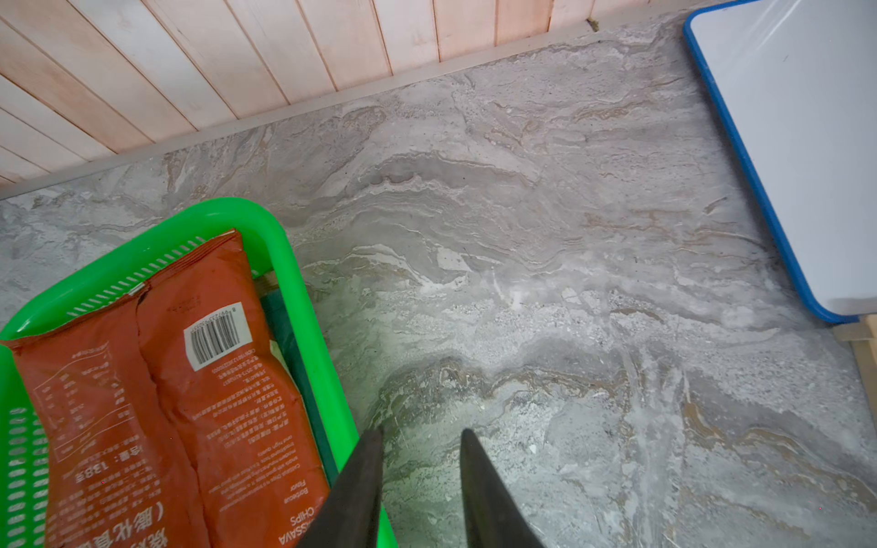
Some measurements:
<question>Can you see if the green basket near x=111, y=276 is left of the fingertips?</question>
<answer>Yes.</answer>
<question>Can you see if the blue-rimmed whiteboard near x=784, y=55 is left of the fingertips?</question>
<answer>No.</answer>
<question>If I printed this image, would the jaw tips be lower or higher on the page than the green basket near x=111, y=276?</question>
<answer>Lower.</answer>
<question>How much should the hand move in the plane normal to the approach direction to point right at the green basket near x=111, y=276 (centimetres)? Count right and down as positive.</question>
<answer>(-25.6, 2.9)</answer>
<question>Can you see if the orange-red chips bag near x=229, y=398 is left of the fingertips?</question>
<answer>Yes.</answer>
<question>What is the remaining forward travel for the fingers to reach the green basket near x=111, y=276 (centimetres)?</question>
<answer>15.8</answer>
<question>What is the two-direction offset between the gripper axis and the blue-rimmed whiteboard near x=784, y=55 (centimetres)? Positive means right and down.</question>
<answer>(33.3, -12.6)</answer>
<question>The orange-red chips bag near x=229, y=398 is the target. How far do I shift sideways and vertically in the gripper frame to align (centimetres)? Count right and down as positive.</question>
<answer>(-14.3, 9.3)</answer>
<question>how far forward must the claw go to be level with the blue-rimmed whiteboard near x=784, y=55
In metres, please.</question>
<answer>0.275</answer>
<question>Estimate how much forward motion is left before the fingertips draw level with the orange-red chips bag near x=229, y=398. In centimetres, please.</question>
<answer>10.0</answer>
